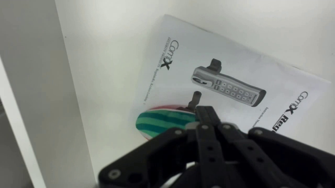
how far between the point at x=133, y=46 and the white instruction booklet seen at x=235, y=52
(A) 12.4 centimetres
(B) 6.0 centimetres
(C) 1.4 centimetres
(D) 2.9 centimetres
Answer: A
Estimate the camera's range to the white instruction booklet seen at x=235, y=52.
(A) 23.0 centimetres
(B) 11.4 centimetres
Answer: A
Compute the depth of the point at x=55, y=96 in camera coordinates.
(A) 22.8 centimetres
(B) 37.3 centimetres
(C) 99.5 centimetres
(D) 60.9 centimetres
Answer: A
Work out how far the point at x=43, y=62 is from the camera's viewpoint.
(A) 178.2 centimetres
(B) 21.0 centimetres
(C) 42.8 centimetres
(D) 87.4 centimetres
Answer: B
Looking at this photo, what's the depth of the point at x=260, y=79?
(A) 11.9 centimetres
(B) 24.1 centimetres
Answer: B
